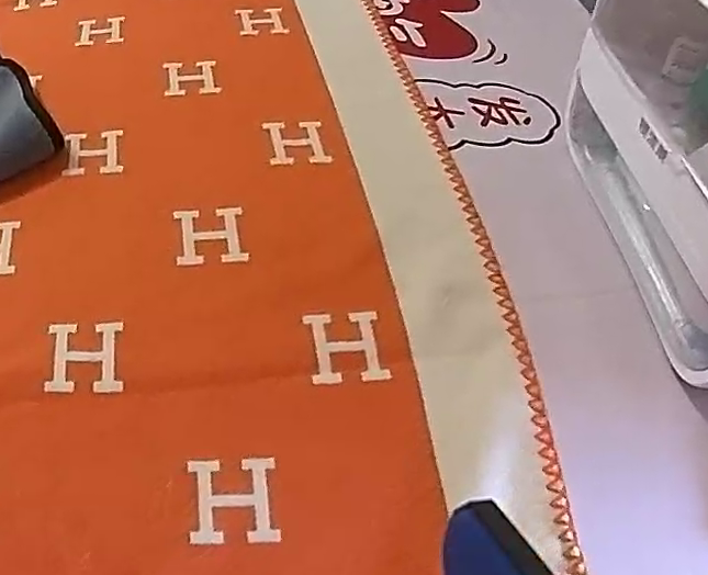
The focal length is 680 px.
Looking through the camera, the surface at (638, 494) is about thirty-five centimetres away.
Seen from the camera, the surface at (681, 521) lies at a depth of thirty-four centimetres.
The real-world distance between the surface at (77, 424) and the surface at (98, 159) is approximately twenty-one centimetres.
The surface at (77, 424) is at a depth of thirty-three centimetres.
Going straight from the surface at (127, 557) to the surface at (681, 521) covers thirty-one centimetres.
